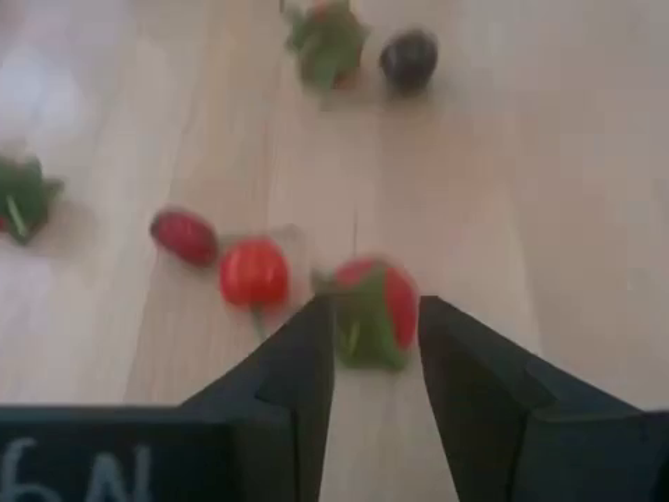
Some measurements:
1. Work out whether the spot at <552, 370> or the spot at <502, 205> is the more distant one.
Measured from the camera, the farther of the spot at <552, 370> and the spot at <502, 205> is the spot at <502, 205>.
2. From the camera, how far is the spot at <494, 151>?
The estimated depth of the spot at <494, 151> from the camera is 177 mm.
3. whats closer to the camera the spot at <516, 195> or the spot at <120, 24>
Between the spot at <516, 195> and the spot at <120, 24>, the one that comes first in depth is the spot at <516, 195>.
